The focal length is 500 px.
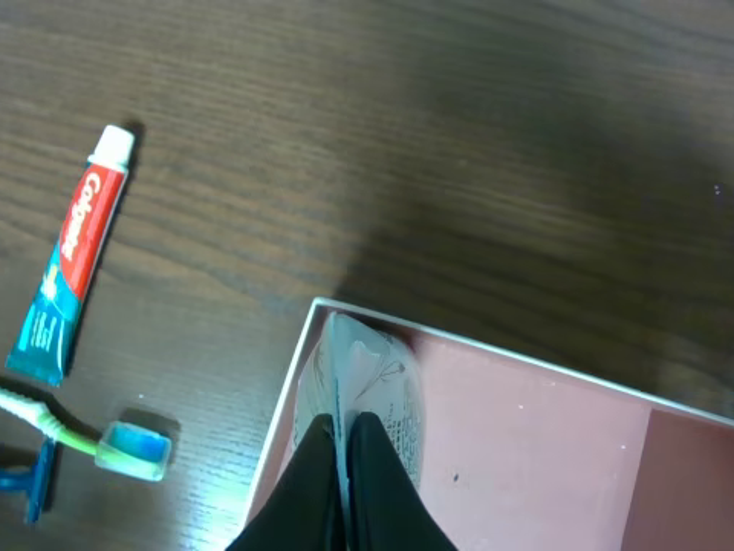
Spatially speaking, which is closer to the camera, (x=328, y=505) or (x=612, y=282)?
(x=328, y=505)

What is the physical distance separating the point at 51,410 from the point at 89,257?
0.089 metres

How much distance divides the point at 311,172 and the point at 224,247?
0.067m

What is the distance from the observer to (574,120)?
0.300 meters

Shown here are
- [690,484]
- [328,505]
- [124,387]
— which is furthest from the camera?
[124,387]

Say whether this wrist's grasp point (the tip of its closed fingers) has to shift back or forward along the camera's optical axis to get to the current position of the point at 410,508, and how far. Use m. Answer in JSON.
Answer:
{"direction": "back", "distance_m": 0.031}

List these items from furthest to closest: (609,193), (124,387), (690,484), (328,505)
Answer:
(609,193), (124,387), (690,484), (328,505)

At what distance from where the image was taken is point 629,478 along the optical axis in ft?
0.898

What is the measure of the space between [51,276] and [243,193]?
11.4cm

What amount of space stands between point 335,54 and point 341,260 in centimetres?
12.7

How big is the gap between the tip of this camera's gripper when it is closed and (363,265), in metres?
0.195

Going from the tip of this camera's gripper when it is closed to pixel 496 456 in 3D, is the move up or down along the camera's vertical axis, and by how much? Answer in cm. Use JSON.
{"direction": "down", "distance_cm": 6.4}

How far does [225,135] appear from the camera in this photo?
0.292m

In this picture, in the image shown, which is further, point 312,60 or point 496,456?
point 312,60

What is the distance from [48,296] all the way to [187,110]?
5.20 inches

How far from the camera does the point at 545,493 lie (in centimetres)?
27.2

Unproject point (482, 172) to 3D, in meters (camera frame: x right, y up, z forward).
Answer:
(0.067, 0.061, 0.294)

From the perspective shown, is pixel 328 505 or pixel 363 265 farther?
pixel 363 265

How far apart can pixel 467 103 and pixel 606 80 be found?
0.282 ft

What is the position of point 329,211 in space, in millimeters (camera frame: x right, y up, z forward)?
(-22, 37, 288)

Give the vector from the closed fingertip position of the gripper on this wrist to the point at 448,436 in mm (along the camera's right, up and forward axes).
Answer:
(49, -54, 179)

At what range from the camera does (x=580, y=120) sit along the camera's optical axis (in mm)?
301

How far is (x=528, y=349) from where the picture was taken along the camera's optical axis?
0.282m

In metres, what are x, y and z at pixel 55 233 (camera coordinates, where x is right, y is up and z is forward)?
(-0.182, 0.025, 0.280)

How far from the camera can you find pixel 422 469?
0.888 feet

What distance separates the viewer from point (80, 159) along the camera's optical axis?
286 mm

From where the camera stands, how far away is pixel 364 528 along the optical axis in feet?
0.203
